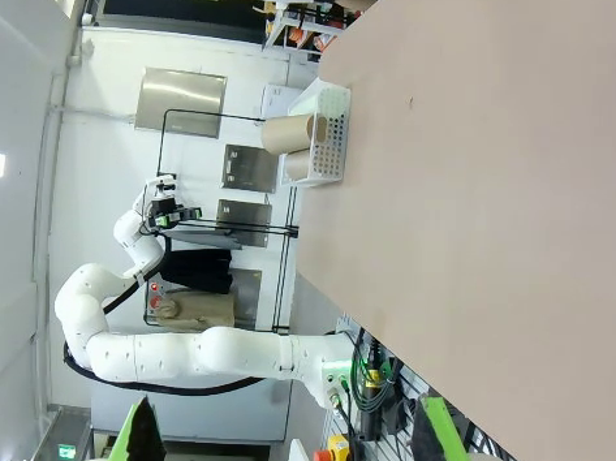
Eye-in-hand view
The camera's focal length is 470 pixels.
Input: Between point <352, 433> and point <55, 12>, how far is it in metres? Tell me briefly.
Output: Measured in 3D, the distance from point <55, 12> to point <352, 433> is 3.741 m.
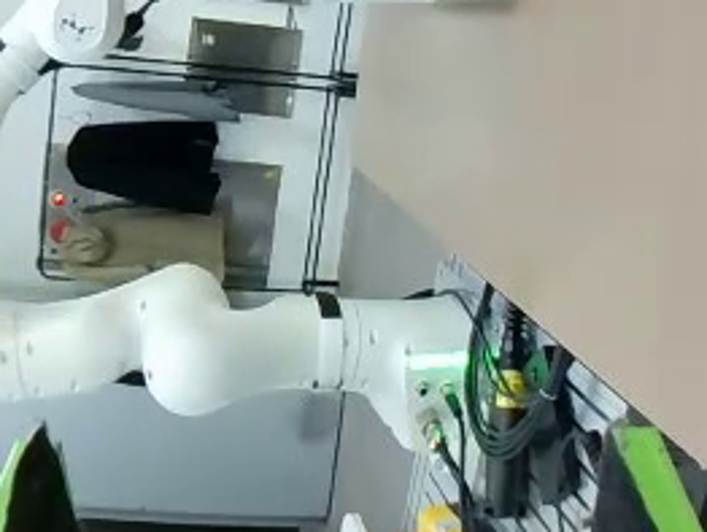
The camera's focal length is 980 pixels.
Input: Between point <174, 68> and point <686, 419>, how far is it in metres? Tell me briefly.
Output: Measured in 3D, the distance from point <686, 419> to point <174, 68> is 3.993 m.
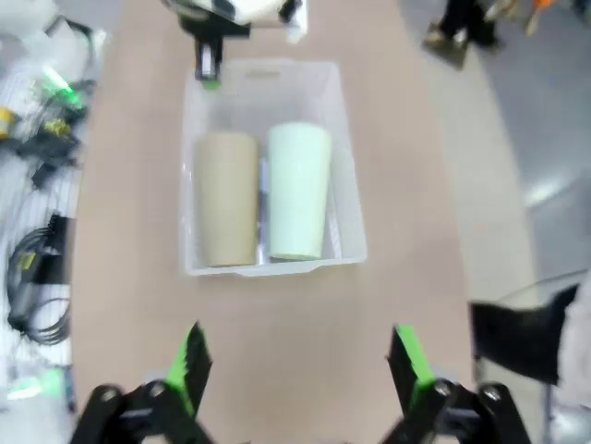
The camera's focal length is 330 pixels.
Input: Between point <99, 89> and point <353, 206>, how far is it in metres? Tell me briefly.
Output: Measured in 3D, the distance from point <353, 206> to point <99, 89> is 0.482 m.
